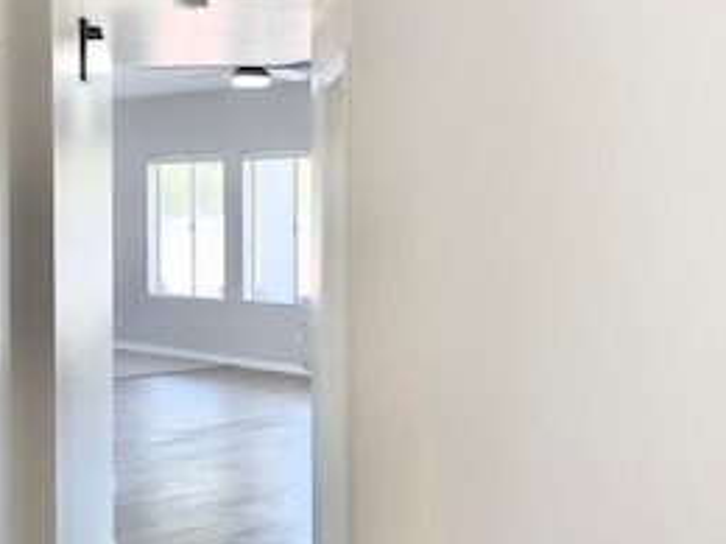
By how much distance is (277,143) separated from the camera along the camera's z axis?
32.9 ft

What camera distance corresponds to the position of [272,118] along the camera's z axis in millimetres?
10033

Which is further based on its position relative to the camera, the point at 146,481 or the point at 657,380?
the point at 146,481

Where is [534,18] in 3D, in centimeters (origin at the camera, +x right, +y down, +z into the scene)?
(44, -67, 291)

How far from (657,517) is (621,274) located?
61 centimetres

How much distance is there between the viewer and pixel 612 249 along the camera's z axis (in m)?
2.86

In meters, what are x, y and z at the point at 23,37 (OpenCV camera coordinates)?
(-1.01, -0.70, 3.04)

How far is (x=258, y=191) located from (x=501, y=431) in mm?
7510

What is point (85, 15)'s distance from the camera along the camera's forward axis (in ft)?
12.3

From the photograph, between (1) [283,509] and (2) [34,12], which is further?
(1) [283,509]

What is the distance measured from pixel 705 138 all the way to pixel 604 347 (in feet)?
1.88

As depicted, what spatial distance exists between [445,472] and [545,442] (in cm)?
32

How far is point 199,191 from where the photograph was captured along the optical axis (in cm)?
1082

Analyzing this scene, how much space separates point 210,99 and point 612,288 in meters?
8.08

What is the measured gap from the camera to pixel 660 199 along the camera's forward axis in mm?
2792

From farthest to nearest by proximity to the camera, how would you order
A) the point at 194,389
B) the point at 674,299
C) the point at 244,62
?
the point at 194,389 > the point at 244,62 > the point at 674,299

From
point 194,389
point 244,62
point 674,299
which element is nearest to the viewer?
point 674,299

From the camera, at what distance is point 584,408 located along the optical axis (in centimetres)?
292

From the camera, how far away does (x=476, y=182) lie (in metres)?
3.03

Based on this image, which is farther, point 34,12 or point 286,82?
point 286,82

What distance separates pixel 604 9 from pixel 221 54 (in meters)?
2.65

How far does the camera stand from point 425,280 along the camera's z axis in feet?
10.3

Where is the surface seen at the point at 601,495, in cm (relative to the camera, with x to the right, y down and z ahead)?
(60, 57, 291)
